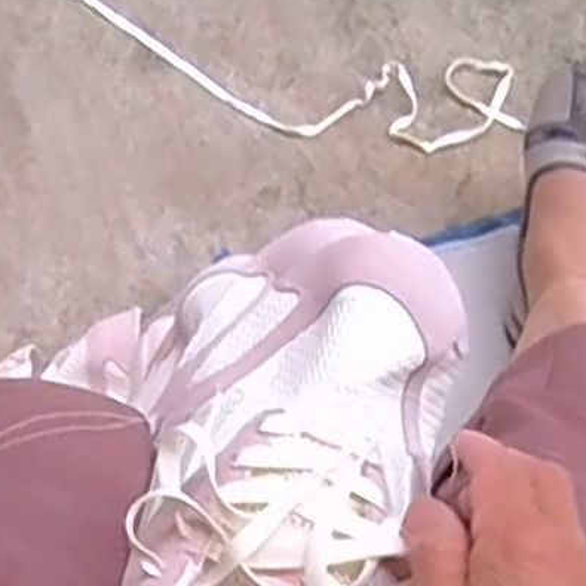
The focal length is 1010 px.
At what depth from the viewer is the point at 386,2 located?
100.6 cm

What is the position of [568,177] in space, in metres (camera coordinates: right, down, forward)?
(0.214, -0.089, 0.792)

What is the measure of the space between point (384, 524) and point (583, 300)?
0.363 m

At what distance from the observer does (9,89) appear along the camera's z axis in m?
0.951

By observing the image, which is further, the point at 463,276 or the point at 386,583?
the point at 463,276

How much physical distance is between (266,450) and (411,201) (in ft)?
1.822

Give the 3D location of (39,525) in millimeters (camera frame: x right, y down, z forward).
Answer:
(-99, 91, 385)

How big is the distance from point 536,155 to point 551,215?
5.5 cm

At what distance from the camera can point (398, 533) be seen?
14.79 inches

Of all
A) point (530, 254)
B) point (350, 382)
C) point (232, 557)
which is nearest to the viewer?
point (232, 557)

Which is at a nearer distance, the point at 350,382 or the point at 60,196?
the point at 350,382

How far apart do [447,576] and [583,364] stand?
0.896 feet

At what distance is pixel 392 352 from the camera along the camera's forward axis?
405mm

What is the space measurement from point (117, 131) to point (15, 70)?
0.122 metres

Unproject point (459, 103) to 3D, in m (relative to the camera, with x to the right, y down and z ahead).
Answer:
(0.155, -0.176, 0.955)

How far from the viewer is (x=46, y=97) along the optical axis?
3.105ft

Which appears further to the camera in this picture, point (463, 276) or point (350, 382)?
point (463, 276)

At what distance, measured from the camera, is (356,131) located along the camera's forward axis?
93.8cm

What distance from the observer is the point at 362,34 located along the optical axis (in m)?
0.988

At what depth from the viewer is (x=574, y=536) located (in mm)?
346

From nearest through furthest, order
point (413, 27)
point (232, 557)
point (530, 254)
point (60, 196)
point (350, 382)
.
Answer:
point (232, 557), point (350, 382), point (530, 254), point (60, 196), point (413, 27)

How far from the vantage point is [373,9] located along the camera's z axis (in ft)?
3.285

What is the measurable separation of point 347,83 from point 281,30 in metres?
0.087
